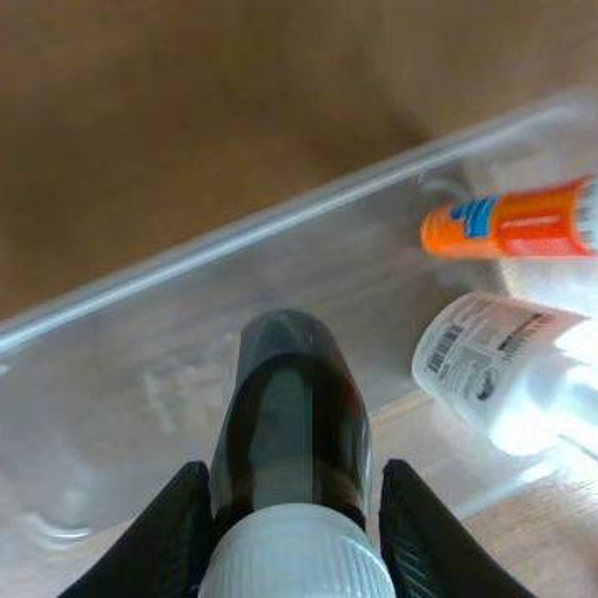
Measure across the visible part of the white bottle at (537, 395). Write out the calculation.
Actual size ≈ 5.6 cm
Opposite edges: (523, 453), (559, 312)
Size in pixels = sqrt((559 - 523)^2 + (453 - 312)^2) = 146 px
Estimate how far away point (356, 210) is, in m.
0.280
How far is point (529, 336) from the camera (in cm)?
20.8
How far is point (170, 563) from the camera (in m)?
0.067
